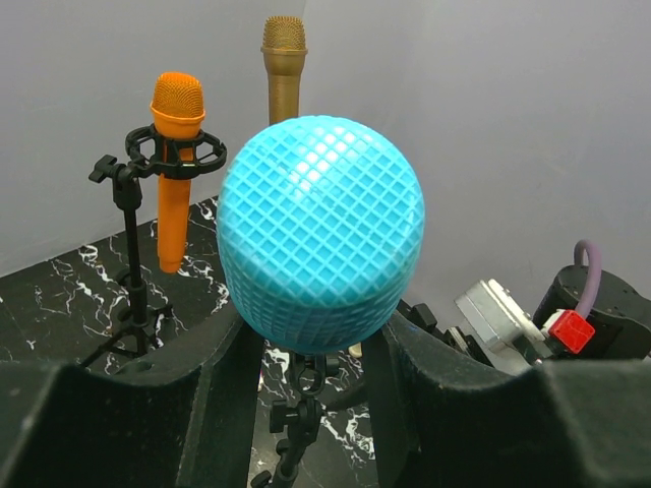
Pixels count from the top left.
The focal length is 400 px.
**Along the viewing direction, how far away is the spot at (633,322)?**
about 256 millimetres

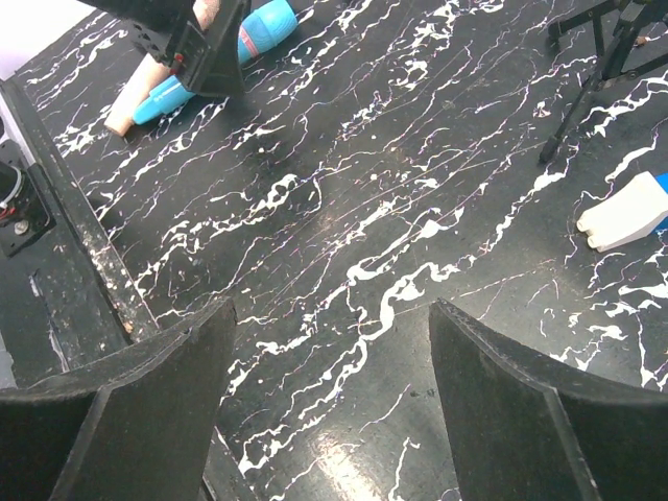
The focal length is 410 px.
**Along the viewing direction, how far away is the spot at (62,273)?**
about 462 millimetres

